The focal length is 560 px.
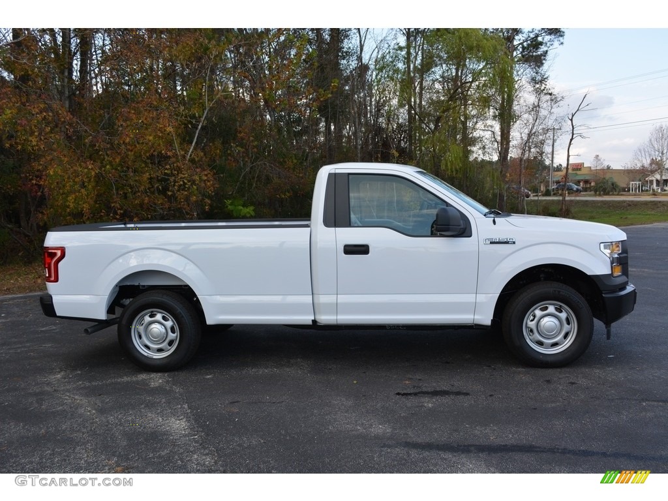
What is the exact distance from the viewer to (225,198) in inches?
692

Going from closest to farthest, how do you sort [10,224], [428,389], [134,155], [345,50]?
[428,389] < [134,155] < [10,224] < [345,50]

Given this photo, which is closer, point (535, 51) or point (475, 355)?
point (475, 355)

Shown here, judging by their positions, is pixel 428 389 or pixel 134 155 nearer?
pixel 428 389

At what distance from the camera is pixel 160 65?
43.1 ft

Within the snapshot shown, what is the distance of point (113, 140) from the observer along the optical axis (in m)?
12.7

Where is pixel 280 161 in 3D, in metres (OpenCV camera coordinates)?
(-1.84, -3.05, 19.14)

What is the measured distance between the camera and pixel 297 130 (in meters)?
20.8

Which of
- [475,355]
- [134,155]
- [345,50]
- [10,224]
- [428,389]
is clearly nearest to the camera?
[428,389]

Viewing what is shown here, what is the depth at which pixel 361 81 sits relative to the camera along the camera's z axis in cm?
2309

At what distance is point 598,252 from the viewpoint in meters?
5.37

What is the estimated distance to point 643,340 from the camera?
6488mm

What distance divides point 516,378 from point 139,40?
36.3 ft

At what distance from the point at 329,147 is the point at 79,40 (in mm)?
10649

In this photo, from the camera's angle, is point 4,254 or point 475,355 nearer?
point 475,355

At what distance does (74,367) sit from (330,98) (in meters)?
17.8

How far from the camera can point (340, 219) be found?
5.49 metres

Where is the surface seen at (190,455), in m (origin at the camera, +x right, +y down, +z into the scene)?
(-0.99, 1.42, 3.88)

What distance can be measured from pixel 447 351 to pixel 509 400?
150cm

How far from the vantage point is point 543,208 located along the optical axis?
34344 mm

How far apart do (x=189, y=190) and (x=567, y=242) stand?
32.9 feet

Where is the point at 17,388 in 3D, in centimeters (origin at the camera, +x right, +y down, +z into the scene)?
(-302, 131, 533)

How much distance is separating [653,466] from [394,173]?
10.7 ft
